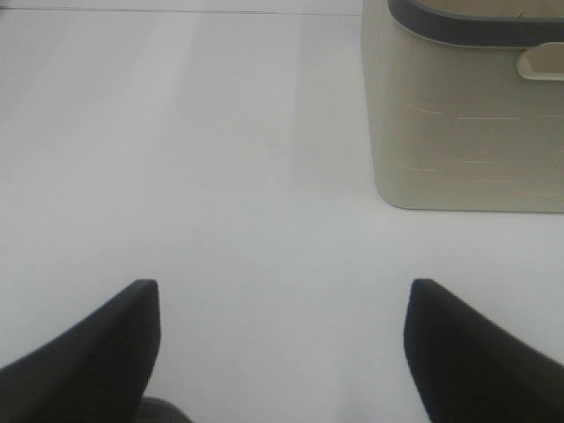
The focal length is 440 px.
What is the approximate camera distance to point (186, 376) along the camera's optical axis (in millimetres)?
350

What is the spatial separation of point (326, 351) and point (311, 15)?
1.716 ft

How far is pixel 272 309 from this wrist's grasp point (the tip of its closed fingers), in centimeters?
27.2

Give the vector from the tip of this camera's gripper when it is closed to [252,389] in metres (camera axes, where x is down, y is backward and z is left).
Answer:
(0.118, -0.223, 0.023)

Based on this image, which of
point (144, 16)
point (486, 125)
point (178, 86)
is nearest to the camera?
point (486, 125)

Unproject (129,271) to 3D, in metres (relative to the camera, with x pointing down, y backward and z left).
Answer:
(0.070, -0.409, 0.140)

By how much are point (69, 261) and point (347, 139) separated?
1.047ft

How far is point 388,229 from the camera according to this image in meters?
0.434

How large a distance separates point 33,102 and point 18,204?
0.547 ft

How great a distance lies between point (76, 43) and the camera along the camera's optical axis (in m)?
0.643

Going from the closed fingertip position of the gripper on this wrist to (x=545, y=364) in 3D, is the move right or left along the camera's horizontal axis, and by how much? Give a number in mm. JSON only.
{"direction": "right", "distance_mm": 46}

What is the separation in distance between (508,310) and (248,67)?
1.404 feet

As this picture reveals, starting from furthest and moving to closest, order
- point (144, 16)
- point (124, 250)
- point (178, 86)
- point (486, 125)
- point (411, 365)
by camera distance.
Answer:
point (144, 16) > point (178, 86) > point (124, 250) > point (486, 125) > point (411, 365)

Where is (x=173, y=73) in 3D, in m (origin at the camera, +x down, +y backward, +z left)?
(-0.165, -0.597, 0.147)

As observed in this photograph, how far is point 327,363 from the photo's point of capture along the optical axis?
1.161 ft

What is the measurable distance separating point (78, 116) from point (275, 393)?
40.2 cm

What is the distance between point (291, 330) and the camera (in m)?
0.372

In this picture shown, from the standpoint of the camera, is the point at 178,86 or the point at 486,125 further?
the point at 178,86

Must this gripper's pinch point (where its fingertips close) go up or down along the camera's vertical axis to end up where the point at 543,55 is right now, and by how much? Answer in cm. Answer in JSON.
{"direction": "up", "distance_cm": 12.2}

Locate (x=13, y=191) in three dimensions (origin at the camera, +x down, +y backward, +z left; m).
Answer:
(-0.005, -0.469, 0.283)

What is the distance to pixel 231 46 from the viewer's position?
0.637 m

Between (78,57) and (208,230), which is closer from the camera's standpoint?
(208,230)

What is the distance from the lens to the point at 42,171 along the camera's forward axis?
1.596 feet

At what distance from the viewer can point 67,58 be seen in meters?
0.619

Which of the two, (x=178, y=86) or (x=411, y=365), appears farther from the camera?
(x=178, y=86)

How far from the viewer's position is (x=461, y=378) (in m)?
0.090

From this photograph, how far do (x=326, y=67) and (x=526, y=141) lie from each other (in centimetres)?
31.1
